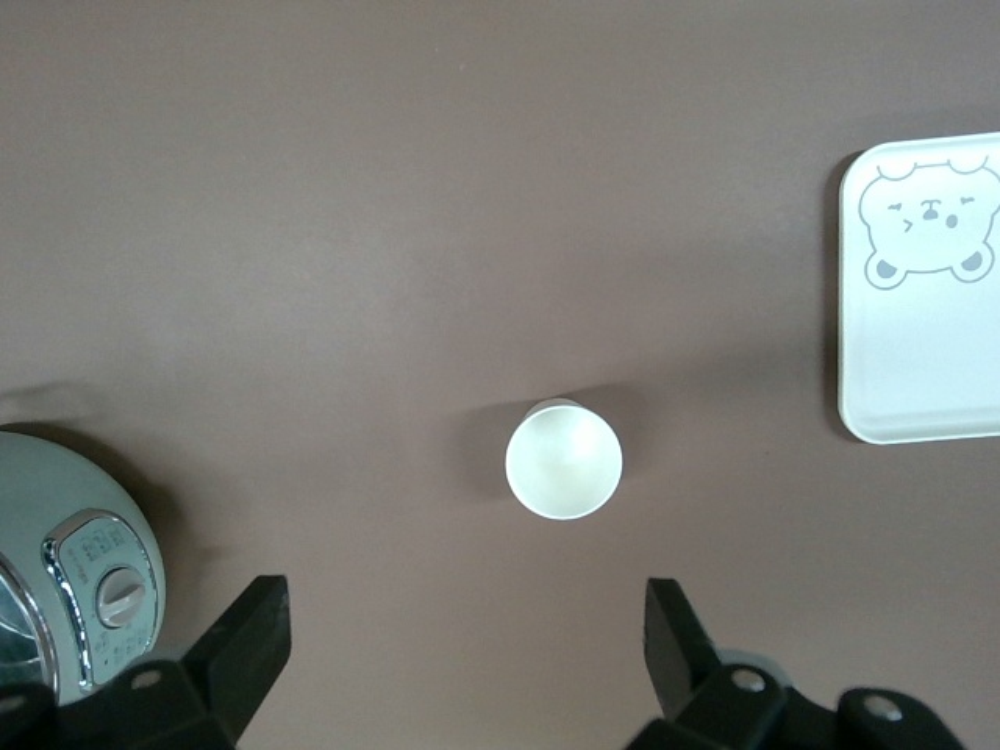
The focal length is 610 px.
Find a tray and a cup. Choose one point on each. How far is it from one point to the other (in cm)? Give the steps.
Tray: at (917, 199), depth ≈ 43.8 cm
Cup: at (547, 449), depth ≈ 44.8 cm
Difference in the image plane ≈ 32.6 cm
Depth difference = 44.8 − 43.8 = 1.0 cm
Distance = √(difference in the image plane² + depth difference²) = √(32.6² + 1.0²) = 32.6 cm
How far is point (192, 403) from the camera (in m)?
0.486
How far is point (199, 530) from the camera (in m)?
0.505
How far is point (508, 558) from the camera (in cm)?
49.9
